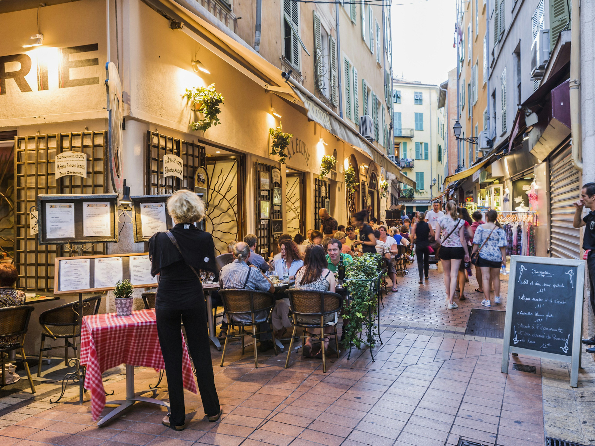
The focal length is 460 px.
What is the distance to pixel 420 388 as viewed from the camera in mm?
4313

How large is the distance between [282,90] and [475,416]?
21.9 ft

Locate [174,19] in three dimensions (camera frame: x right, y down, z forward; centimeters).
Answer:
(-159, -265, 599)

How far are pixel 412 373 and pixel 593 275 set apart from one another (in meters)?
2.16

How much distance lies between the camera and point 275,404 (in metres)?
3.98

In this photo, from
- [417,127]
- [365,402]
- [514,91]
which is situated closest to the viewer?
[365,402]

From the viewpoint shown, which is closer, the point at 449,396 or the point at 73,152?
the point at 449,396

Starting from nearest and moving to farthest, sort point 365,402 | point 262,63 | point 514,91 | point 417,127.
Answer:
point 365,402 → point 262,63 → point 514,91 → point 417,127

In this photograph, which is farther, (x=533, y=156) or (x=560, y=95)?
(x=533, y=156)

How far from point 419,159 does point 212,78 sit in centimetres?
4513

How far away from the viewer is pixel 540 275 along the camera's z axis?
466 cm

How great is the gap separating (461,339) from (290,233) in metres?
7.14

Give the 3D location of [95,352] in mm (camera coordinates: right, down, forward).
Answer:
(-1595, 1028, 3661)

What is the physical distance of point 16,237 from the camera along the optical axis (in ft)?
19.7

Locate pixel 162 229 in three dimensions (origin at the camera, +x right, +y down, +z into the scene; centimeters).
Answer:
(-166, 8, 566)

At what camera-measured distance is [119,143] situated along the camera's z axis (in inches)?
200

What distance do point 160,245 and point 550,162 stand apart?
8.36m

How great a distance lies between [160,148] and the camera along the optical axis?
6.04 m

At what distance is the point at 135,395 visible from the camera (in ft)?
13.5

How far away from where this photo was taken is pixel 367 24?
1886 centimetres

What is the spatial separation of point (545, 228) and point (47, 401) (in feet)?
29.3

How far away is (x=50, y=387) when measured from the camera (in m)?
4.72
